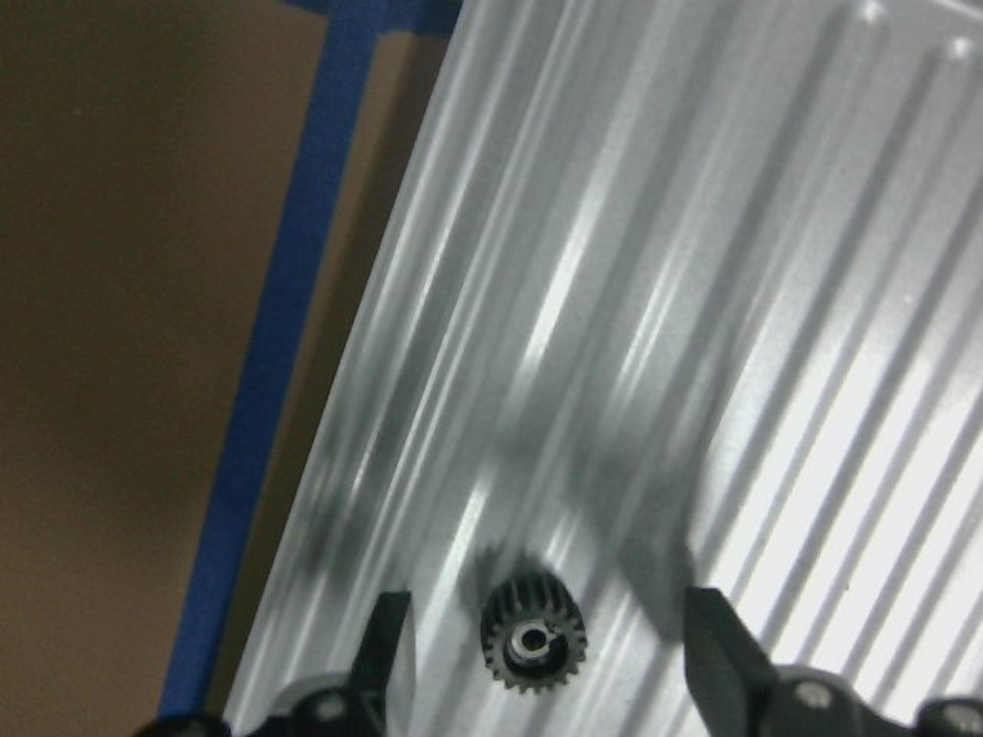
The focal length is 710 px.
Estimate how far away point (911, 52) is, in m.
0.138
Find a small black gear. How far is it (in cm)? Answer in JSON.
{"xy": [533, 636], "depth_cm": 15.1}
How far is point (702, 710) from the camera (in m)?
0.140
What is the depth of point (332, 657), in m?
0.158
